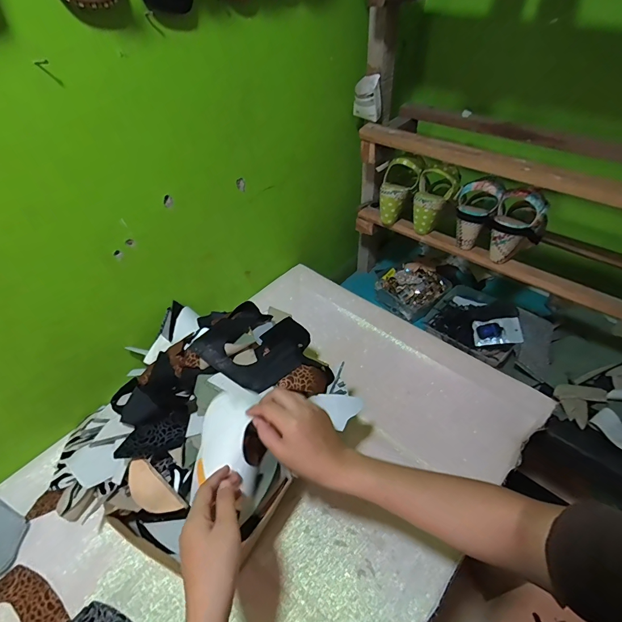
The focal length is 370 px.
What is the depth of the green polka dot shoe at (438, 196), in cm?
79.2
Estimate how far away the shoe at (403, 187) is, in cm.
84.1
